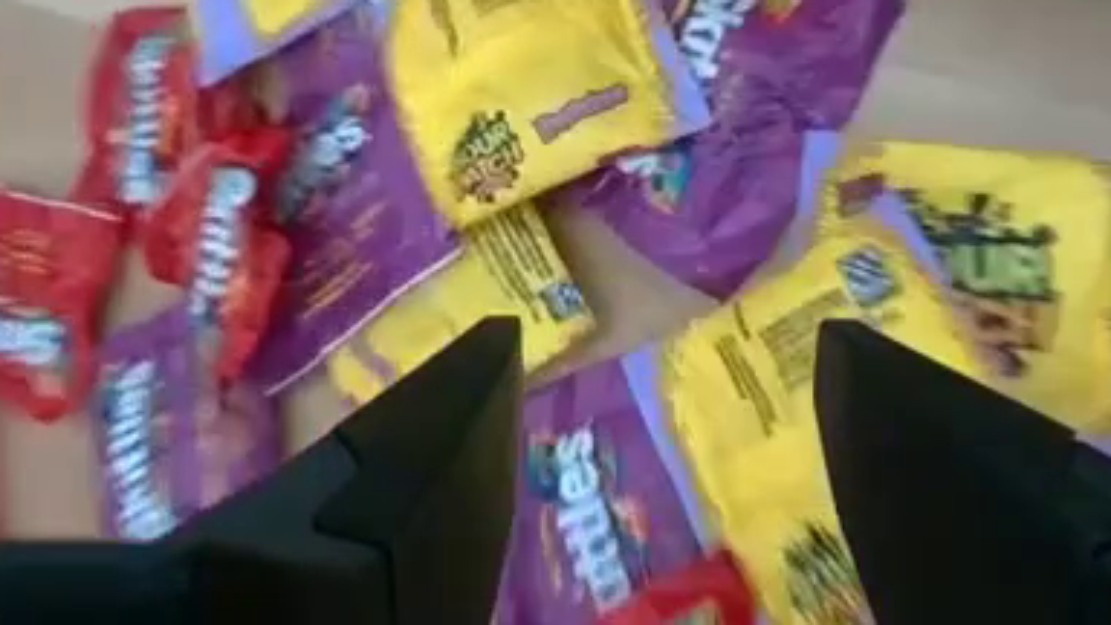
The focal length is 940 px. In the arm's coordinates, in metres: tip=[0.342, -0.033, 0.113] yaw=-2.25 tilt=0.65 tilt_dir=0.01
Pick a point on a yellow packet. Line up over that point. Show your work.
Yellow packet: at (522, 65)
Where the gripper would land: (858, 324)
Offset right in the image: about -0.079 m
Offset up in the image: about 0.066 m
Image right, in the arm's axes = (cos(yaw), sin(yaw)) = (cos(-2.25), sin(-2.25)) = (-0.628, -0.778)
Image up, in the arm's axes = (-sin(yaw), cos(yaw)) = (0.778, -0.628)
Move = offset right * image right + offset up * image up = -0.079 * (-0.628, -0.778) + 0.066 * (0.778, -0.628) = (0.101, 0.020) m
Target = tip + move = (0.342, -0.033) + (0.101, 0.020) = (0.443, -0.013) m
Distance to move = sqrt(0.101^2 + 0.020^2) = 0.103 m
Lined up before the move (within 0.02 m)? 0.103 >= 0.02, so no
